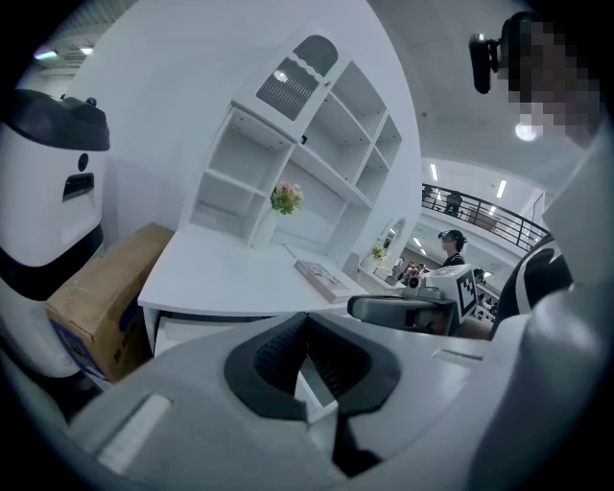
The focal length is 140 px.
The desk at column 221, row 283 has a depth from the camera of 346 millimeters.
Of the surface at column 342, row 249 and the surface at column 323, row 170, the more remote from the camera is the surface at column 342, row 249.
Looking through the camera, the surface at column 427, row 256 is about 4508 millimeters away.
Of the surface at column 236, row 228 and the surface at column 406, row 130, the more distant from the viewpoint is the surface at column 406, row 130.
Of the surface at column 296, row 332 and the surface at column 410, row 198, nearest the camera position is the surface at column 296, row 332.
